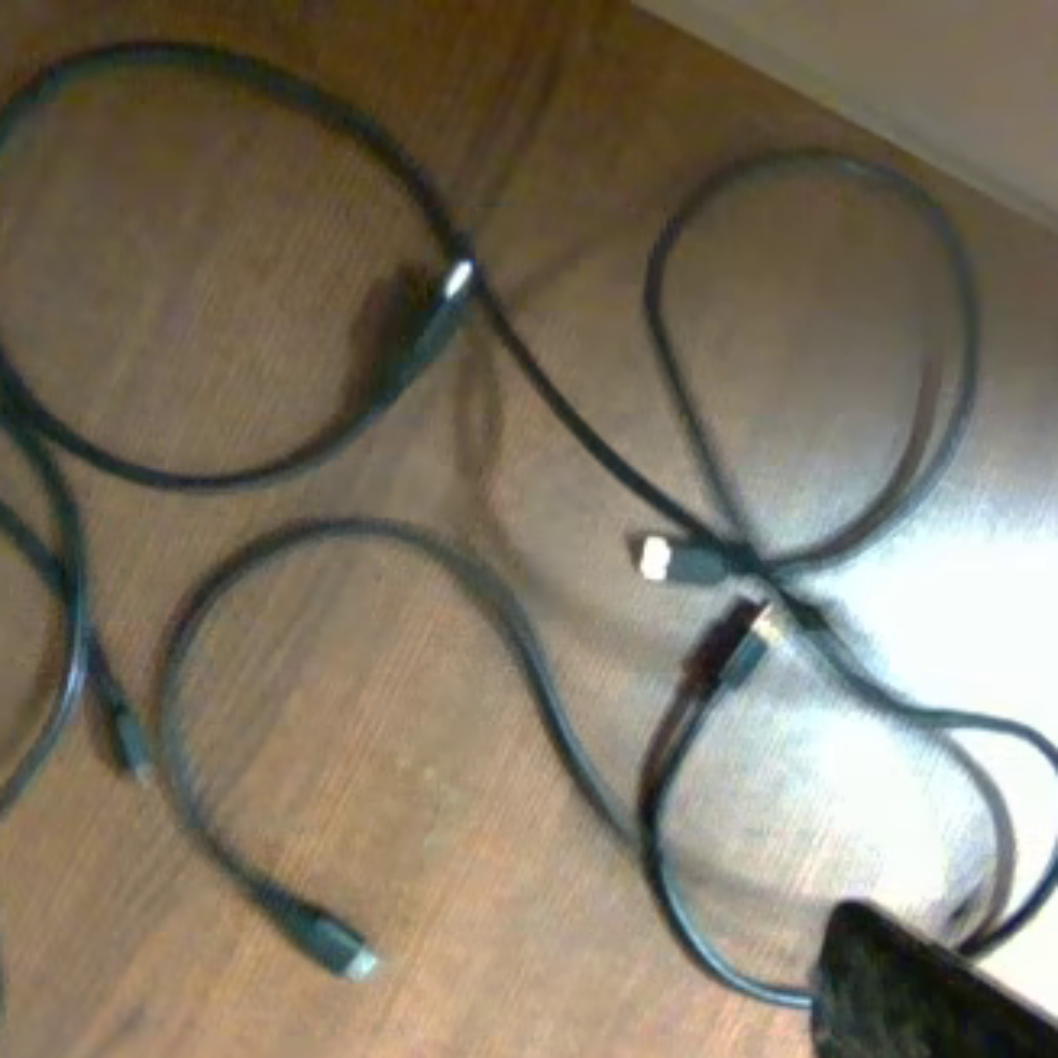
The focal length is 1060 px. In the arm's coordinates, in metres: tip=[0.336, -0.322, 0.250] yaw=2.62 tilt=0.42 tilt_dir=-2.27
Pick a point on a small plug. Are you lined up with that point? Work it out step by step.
Small plug: at (687, 564)
Where the gripper would land: (356, 670)
Gap right in the image ≈ 0.112 m
Gap up in the image ≈ 0.036 m
Image right, in the arm's axes = (cos(yaw), sin(yaw)) = (cos(2.62), sin(2.62)) = (-0.867, 0.498)
Image up, in the arm's axes = (-sin(yaw), cos(yaw)) = (-0.498, -0.867)
Move = gap right * image right + gap up * image up = 0.112 * (-0.867, 0.498) + 0.036 * (-0.498, -0.867) = (-0.115, 0.025) m
Target = tip + move = (0.336, -0.322) + (-0.115, 0.025) = (0.221, -0.297) m
Distance to move = sqrt((-0.115)^2 + 0.025^2) = 0.118 m
Lined up (within 0.02 m)? 0.118 >= 0.02, so no
